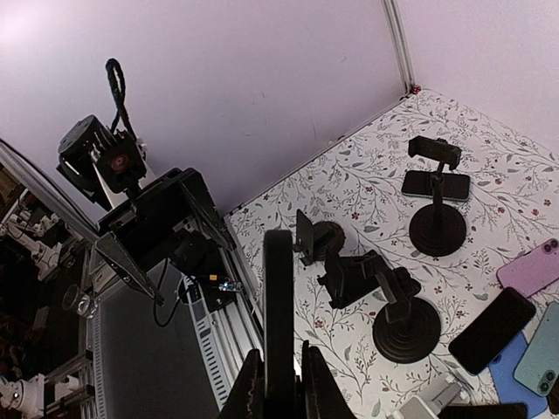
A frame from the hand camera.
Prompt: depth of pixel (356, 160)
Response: 71.5 centimeters.

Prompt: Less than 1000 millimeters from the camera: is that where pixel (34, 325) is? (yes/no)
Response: No.

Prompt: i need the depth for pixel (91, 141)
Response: It's roughly 25.2 centimeters from the lens.

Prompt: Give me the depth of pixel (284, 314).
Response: Looks like 7.4 centimeters.

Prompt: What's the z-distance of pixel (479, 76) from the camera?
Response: Depth: 56.6 centimeters.

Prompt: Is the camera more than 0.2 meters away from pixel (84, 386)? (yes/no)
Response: Yes.

